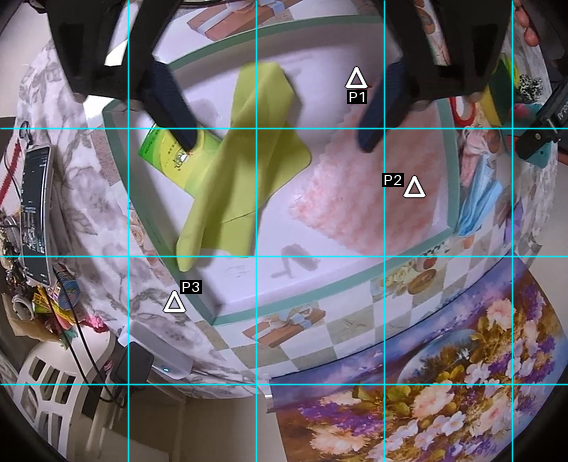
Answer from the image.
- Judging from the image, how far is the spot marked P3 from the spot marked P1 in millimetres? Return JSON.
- {"result_mm": 299}
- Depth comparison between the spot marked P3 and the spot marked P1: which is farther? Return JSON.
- {"result": "spot marked P3"}
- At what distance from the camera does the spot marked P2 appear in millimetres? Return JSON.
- {"result_mm": 164}
